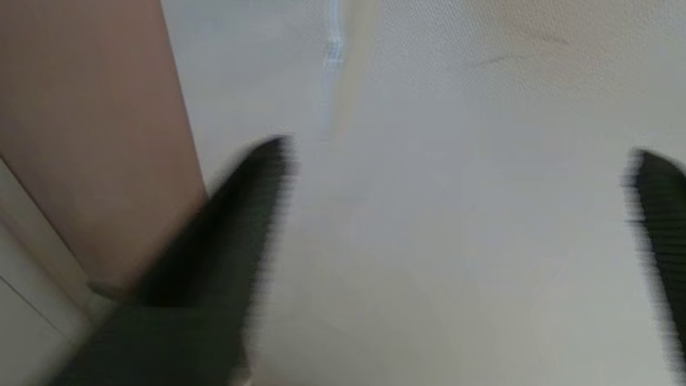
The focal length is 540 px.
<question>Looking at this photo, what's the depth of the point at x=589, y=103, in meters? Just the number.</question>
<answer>0.242</answer>
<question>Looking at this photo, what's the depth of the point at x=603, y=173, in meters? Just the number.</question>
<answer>0.273</answer>
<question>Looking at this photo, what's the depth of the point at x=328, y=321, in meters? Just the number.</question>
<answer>0.564</answer>
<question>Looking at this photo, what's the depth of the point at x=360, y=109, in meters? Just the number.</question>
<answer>0.301</answer>
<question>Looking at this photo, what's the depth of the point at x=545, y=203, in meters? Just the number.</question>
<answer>0.306</answer>
